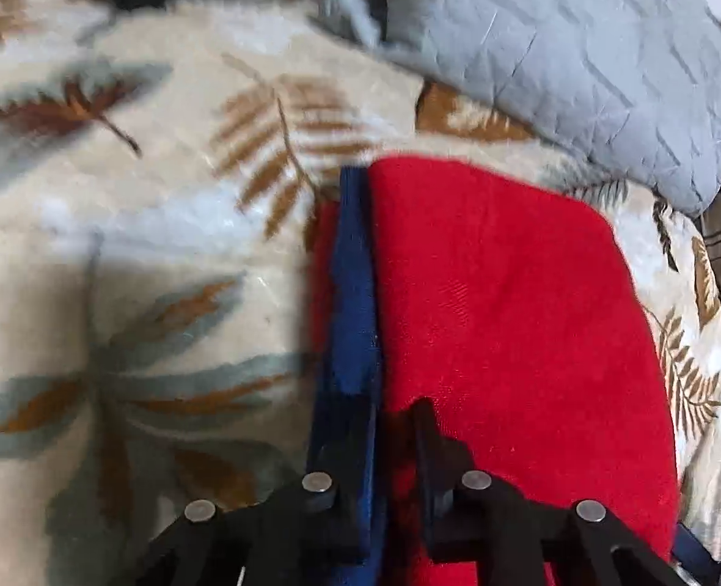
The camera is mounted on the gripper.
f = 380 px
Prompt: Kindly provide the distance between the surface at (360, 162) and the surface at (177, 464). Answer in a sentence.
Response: I get 18.0 cm.

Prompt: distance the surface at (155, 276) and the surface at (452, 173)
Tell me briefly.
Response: Looks like 13.5 cm.

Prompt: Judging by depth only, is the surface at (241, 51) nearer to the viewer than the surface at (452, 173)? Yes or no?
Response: No.

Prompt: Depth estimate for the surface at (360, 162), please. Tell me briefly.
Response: 21.1 cm.

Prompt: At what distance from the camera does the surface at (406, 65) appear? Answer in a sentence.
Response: The depth is 24.4 cm.

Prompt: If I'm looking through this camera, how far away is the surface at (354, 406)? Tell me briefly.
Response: Approximately 11.0 cm.

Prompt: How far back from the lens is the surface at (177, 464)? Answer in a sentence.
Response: It's roughly 11.4 cm from the lens.

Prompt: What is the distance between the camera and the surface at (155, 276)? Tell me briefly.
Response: Looks like 13.8 cm.

